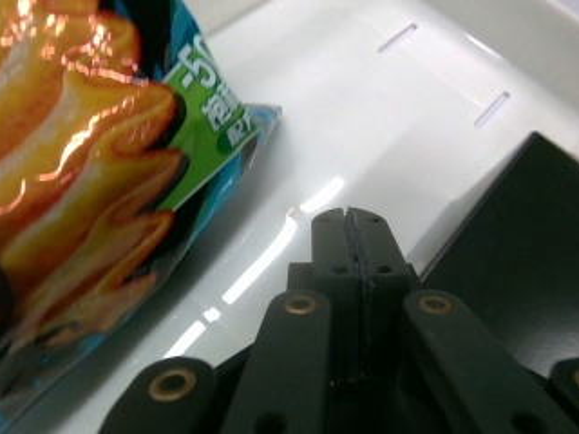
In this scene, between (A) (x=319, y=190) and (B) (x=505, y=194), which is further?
(A) (x=319, y=190)

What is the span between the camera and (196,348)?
138 mm

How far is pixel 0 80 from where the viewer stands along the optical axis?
0.077 meters

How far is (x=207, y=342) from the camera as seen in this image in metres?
0.139

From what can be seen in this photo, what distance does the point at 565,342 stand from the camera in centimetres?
9.5

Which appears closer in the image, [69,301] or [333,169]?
[69,301]

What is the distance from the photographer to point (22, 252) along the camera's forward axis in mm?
81

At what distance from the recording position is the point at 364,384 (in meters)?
0.080

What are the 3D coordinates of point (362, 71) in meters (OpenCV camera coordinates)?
(0.038, -0.075, 0.199)

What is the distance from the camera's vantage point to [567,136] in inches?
7.68

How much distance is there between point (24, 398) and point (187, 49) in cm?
9.9

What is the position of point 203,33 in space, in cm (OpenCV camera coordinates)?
(-4.2, -9.1, 19.5)

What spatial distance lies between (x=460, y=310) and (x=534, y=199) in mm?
64

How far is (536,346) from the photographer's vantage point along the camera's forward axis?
0.304 ft

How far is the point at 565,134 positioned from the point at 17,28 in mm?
229

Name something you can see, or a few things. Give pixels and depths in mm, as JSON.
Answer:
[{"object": "black box", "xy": [547, 263], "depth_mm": 104}]

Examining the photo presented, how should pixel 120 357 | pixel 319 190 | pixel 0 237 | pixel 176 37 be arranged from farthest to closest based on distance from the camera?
pixel 319 190 → pixel 120 357 → pixel 176 37 → pixel 0 237
